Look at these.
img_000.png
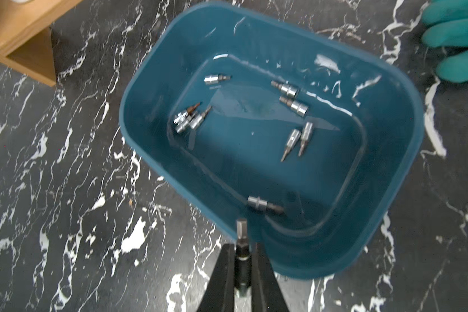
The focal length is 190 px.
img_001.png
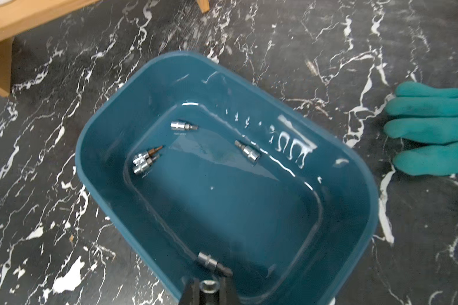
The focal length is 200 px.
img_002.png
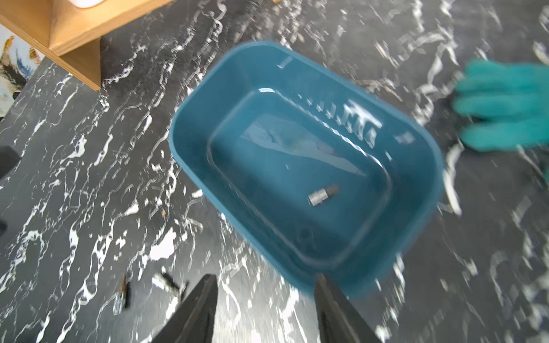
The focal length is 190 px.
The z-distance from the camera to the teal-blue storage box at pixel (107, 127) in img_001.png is 21 centimetres.
